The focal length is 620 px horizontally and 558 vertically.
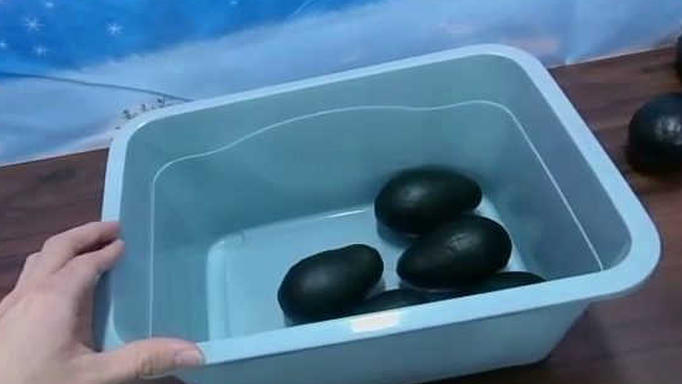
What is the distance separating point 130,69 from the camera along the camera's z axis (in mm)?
620

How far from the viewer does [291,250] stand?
576 millimetres

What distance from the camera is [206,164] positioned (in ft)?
1.89

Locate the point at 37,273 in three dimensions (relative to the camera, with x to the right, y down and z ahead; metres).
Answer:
(-0.161, 0.048, 0.317)

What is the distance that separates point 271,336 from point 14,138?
0.49 meters

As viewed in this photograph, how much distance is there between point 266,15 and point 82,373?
1.413 feet

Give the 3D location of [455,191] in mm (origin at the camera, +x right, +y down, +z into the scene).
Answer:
(97, -2, 544)

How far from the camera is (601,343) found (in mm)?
502

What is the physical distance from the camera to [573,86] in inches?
25.16

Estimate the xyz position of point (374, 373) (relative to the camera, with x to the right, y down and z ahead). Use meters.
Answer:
(0.021, 0.135, 0.430)

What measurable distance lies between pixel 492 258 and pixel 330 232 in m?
0.16

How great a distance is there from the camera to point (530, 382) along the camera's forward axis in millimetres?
489

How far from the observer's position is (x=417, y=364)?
16.91 inches

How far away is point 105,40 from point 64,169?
186mm

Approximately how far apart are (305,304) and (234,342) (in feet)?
0.52

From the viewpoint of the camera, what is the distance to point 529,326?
0.42 meters

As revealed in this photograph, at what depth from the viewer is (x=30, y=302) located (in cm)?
28.8

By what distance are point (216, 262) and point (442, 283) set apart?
204 mm
